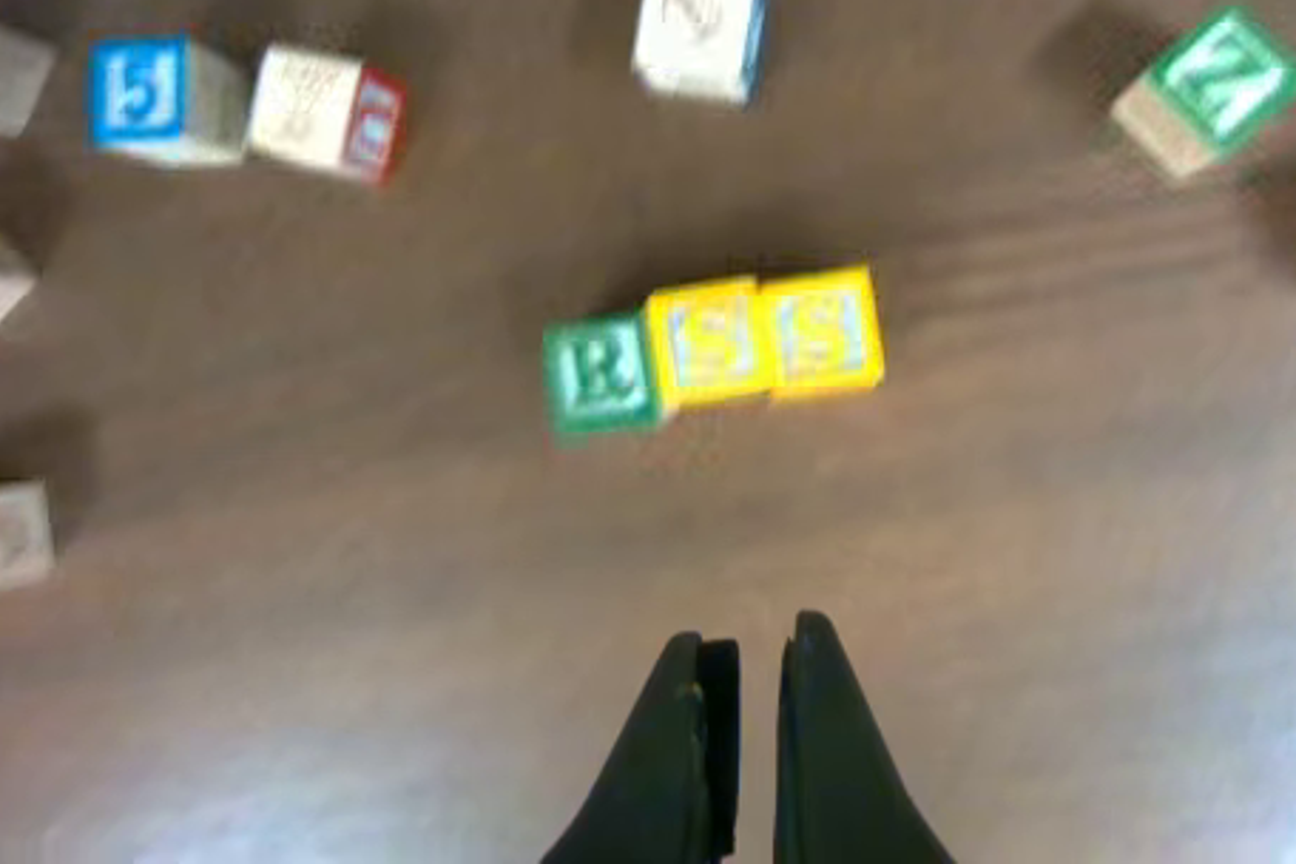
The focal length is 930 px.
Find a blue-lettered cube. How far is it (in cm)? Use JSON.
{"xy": [166, 92], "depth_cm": 27.2}
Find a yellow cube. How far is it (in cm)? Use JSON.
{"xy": [817, 314], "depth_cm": 25.0}
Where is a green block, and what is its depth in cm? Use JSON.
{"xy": [595, 351], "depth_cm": 25.7}
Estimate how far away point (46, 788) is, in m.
0.301
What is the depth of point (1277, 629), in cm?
26.3
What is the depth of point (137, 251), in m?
0.305
